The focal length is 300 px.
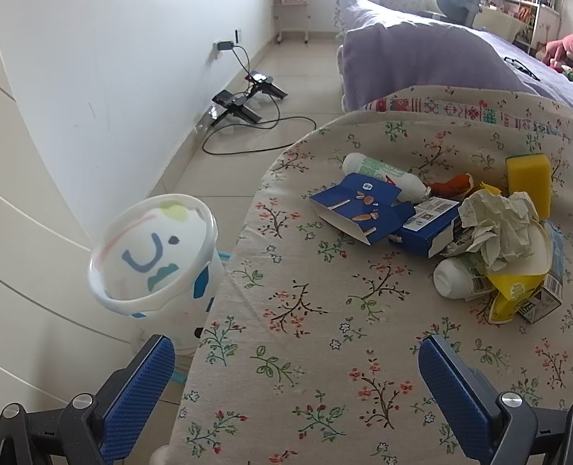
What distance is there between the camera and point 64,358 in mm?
318

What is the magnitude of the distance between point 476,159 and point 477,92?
8.9 centimetres

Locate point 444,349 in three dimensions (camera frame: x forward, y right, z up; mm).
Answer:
(81, 51, -38)

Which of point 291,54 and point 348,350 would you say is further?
point 291,54

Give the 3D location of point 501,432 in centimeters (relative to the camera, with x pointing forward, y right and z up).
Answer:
(4.7, 5.4, -4.9)

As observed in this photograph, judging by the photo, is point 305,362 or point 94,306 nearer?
point 305,362

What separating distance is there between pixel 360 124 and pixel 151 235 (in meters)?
0.343

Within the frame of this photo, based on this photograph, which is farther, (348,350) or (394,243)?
(394,243)

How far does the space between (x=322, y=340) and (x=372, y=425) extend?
8.4 cm

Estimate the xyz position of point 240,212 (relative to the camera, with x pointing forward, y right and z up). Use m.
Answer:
(0.816, -0.128, 0.055)

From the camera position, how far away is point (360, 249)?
30.1cm

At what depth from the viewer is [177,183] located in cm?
93.1

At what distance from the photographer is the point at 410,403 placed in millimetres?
191

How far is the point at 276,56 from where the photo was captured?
203.8 centimetres

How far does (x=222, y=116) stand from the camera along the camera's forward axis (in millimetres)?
1158

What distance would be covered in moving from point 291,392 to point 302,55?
237.3 cm

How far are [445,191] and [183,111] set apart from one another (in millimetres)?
930

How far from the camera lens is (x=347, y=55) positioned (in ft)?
1.174

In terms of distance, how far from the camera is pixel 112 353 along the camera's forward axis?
45.0cm

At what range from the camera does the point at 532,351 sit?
202 millimetres

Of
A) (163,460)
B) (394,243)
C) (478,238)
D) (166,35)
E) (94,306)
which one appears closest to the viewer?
(163,460)

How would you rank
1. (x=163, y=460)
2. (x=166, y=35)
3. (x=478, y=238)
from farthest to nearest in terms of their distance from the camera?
1. (x=166, y=35)
2. (x=478, y=238)
3. (x=163, y=460)

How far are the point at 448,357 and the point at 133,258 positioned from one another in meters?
0.445
